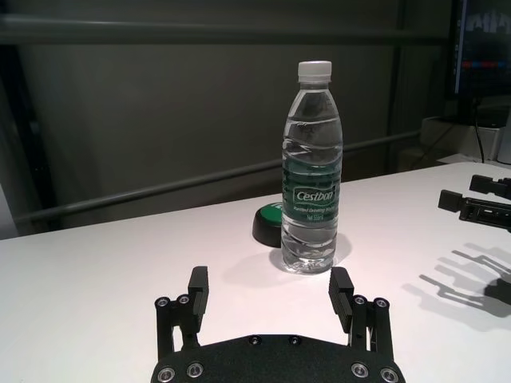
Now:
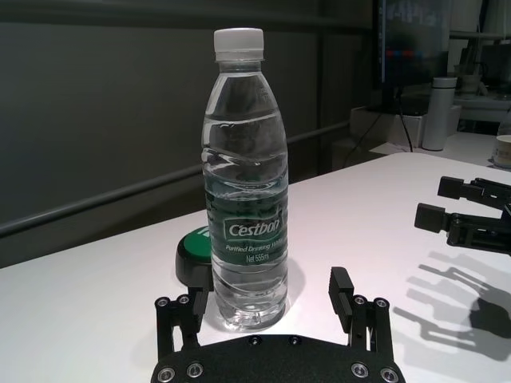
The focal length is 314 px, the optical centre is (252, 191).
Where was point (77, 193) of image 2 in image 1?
[171, 177]
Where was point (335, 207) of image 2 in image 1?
[388, 202]
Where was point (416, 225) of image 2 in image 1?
[439, 206]
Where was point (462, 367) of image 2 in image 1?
[465, 316]
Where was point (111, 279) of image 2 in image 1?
[206, 233]
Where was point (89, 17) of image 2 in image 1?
[199, 39]
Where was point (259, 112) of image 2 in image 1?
[325, 117]
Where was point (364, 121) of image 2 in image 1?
[435, 131]
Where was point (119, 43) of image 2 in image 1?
[215, 55]
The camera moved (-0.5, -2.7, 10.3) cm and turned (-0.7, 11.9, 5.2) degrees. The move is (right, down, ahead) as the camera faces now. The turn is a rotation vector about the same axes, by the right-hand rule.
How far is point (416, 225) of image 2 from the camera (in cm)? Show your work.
Same point in image 1: (439, 206)
Lens distortion: small
With the camera's turn undone = (439, 206) rotated by (0.7, -11.9, -5.2) degrees = (360, 188)
Shift in x = 360 - 416 = -56 px
Pixels from centre = 360 - 252 = 108 px
Depth = (focal length * move right - pixels from centre * move ahead) / shift = (314 * (-0.5) - 108 * 10.3) / (-56) = (-157 - 1112.4) / (-56) = -1269.4 / (-56) = 22.7 cm
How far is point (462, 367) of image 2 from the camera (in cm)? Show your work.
Same point in image 1: (465, 316)
Lens distortion: small
With the camera's turn undone = (465, 316) rotated by (0.7, -11.9, -5.2) degrees = (389, 284)
Shift in y = 284 - 367 = -83 px
Pixels from centre = 284 - 191 = 93 px
Depth = (focal length * move down - pixels from centre * move ahead) / shift = (314 * (-2.7) - 93 * 10.3) / (-83) = (-847.8 - 957.9) / (-83) = -1805.7 / (-83) = 21.8 cm
